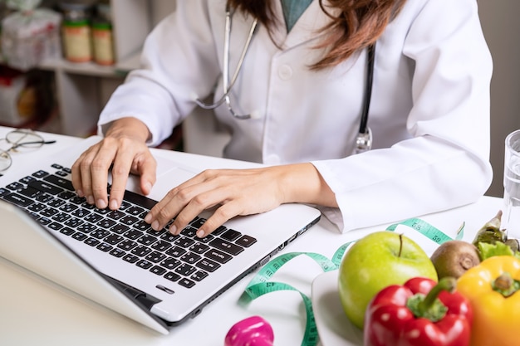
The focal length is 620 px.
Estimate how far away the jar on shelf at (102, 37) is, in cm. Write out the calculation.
Edge pixels: (100, 3), (105, 65)
Physical span ≈ 21.9 cm
Span in pixels = √((105 − 100)² + (65 − 3)²) = 62 px
Distance = focal length × physical span ÷ span in pixels = 620 × 21.9 ÷ 62 = 219.0 cm
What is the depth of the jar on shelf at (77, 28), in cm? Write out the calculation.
Edge pixels: (74, 2), (77, 62)
Physical span ≈ 21.3 cm
Span in pixels = √((77 − 74)² + (62 − 2)²) = 60 px
Distance = focal length × physical span ÷ span in pixels = 620 × 21.3 ÷ 60 = 220.1 cm
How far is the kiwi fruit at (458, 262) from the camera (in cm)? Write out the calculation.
Edge pixels: (430, 259), (480, 259)
Physical span ≈ 5.6 cm
Span in pixels = 480 − 430 = 50 px
Distance = focal length × physical span ÷ span in pixels = 620 × 5.6 ÷ 50 = 69.4 cm
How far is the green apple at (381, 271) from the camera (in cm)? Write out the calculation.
Edge pixels: (342, 306), (426, 253)
Physical span ≈ 10.6 cm
Span in pixels = √((426 − 342)² + (306 − 253)²) = 99 px
Distance = focal length × physical span ÷ span in pixels = 620 × 10.6 ÷ 99 = 66.4 cm
